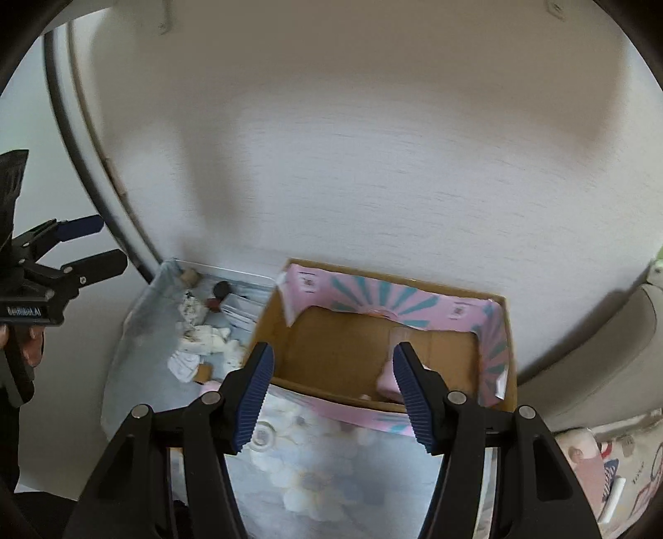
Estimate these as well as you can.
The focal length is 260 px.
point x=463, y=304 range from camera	12.3in
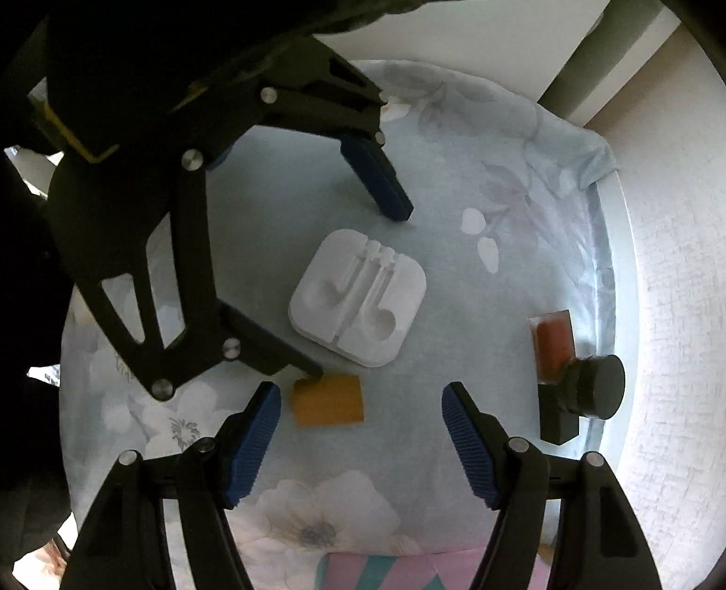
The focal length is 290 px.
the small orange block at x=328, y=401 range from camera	4.7in
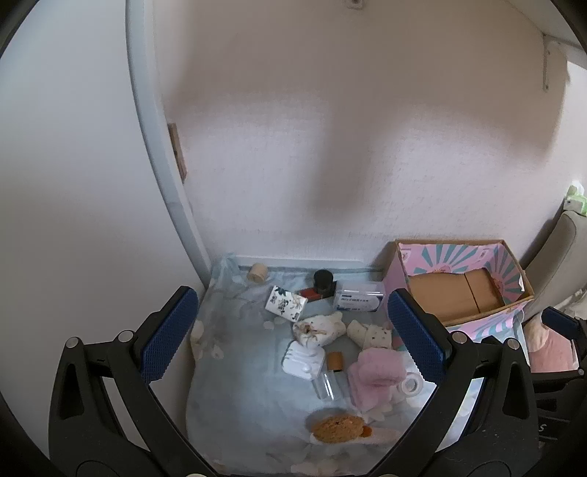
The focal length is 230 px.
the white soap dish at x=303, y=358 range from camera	13.3in
